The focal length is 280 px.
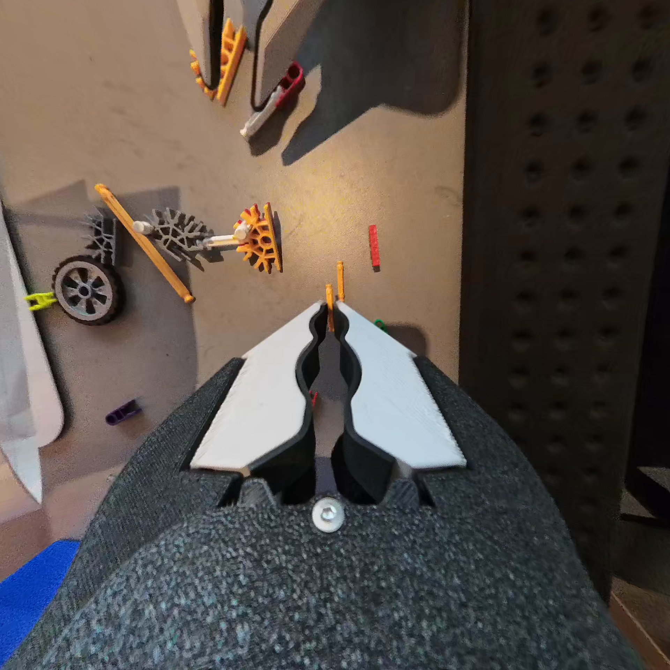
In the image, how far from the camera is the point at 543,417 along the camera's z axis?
0.548ft

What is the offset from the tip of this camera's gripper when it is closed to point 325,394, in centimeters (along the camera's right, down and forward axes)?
(-0.7, 5.7, 4.4)

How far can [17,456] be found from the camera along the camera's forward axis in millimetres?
131

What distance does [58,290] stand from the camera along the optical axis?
184 mm

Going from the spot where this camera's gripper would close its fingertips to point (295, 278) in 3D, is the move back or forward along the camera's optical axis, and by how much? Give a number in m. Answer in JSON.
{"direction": "forward", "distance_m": 0.031}

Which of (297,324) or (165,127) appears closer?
(297,324)

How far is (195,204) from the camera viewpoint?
6.96 inches

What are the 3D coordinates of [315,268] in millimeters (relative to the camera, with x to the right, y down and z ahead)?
(-12, -43, 180)

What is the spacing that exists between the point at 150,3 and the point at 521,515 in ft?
0.920

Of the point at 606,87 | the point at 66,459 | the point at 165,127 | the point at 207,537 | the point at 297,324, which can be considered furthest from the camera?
the point at 66,459

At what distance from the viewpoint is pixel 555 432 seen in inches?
6.64

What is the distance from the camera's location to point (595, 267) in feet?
0.496

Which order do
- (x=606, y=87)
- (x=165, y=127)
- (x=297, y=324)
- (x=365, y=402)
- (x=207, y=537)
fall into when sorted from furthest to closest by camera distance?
(x=165, y=127) → (x=606, y=87) → (x=297, y=324) → (x=365, y=402) → (x=207, y=537)

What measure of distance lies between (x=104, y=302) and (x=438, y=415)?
22.0cm

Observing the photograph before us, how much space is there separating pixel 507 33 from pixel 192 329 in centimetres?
23.6

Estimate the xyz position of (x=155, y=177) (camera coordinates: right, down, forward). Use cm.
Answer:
(-11.1, -9.8, 17.5)

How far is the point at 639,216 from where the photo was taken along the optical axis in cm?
14.6

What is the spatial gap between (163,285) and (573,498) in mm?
297

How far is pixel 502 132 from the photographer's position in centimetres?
14.3

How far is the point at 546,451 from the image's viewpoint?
0.561 ft

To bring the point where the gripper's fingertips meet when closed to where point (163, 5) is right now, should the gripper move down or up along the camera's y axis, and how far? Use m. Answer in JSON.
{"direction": "up", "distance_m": 0.169}

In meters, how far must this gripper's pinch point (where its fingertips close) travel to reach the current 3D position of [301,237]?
0.057

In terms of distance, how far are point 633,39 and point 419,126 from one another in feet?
0.322

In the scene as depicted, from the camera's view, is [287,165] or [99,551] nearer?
[99,551]

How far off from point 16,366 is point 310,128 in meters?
0.199

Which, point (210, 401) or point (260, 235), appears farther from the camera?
point (260, 235)

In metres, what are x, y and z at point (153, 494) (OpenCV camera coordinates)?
(-0.037, 0.033, 0.058)
